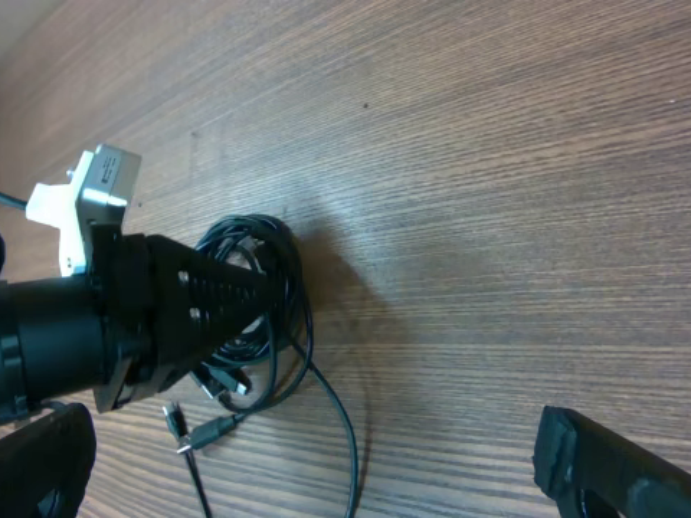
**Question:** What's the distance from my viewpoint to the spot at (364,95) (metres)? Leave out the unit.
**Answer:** 0.295

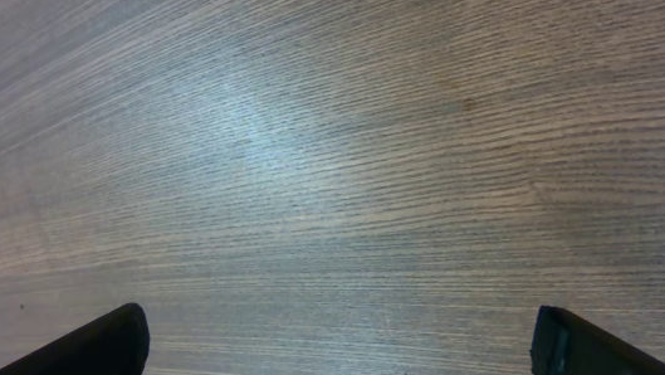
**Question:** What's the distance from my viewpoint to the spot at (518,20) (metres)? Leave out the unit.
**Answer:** 0.162

